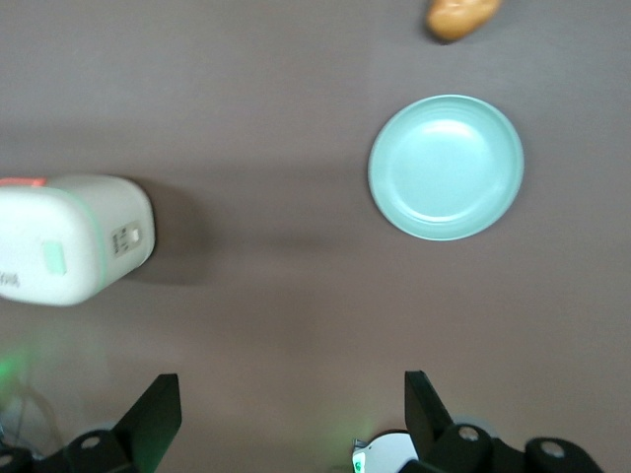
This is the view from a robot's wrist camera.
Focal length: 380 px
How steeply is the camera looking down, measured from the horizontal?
69 deg
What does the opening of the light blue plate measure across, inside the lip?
18.7 centimeters
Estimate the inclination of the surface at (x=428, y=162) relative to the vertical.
89 deg
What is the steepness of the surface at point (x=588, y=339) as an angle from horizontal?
0 deg
